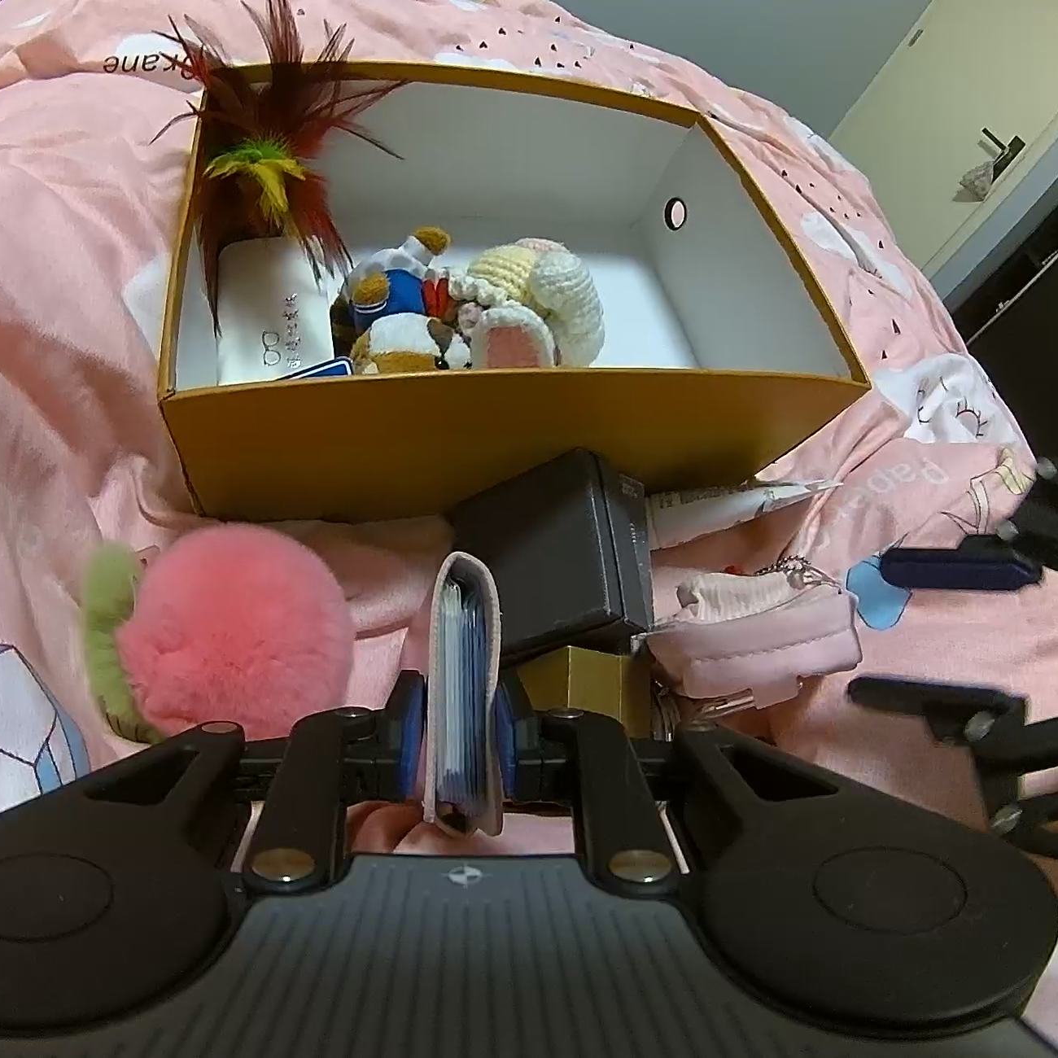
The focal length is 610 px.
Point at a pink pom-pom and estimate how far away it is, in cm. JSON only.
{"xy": [233, 636], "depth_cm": 17.3}
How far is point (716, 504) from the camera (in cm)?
27.7
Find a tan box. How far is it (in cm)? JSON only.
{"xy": [502, 440], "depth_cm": 22.5}
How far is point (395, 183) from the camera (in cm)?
32.1
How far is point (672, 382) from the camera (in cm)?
20.5
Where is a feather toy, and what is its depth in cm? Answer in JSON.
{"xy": [270, 155], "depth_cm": 23.5}
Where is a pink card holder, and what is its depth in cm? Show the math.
Position in the image: (465, 652)
Edges: (427, 692), (496, 694)
Size in pixels = sqrt((496 - 427)**2 + (694 - 692)**2) = 69 px
Actual size ~ 1.6 cm
Depth = focal length * actual size / size in pixels = 610 * 1.6 / 69 = 14.1 cm
